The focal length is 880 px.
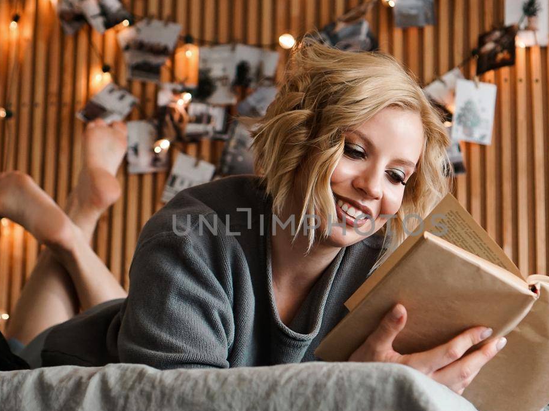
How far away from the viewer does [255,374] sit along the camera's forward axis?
863mm

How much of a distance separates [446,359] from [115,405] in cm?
43

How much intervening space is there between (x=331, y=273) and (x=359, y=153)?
0.21m

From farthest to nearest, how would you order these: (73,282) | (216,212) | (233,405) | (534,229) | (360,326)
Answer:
(534,229)
(73,282)
(216,212)
(360,326)
(233,405)

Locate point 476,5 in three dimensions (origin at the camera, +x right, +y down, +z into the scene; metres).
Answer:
(0.69, -0.69, 3.02)

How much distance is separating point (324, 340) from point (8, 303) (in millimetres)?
2273

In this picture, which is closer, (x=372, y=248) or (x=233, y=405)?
(x=233, y=405)

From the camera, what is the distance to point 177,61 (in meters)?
3.23

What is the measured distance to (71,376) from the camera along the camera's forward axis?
0.92 meters

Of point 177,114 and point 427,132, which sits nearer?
point 427,132

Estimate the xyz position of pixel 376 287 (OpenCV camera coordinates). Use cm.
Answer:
(12, 10, 108)

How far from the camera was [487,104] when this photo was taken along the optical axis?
2.93m

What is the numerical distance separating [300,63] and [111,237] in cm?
168

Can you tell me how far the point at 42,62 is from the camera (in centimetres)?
331

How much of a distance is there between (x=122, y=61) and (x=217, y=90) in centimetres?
39

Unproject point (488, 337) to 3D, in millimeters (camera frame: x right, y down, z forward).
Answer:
(273, 169, 1111)

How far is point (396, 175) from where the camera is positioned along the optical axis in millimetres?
1514

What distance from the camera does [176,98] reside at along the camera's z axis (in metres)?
3.18

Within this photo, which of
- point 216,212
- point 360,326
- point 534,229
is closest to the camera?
point 360,326

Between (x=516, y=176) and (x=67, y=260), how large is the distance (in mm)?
1469

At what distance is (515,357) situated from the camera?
1164mm

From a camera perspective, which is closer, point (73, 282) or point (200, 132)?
point (73, 282)

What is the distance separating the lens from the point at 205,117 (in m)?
3.13
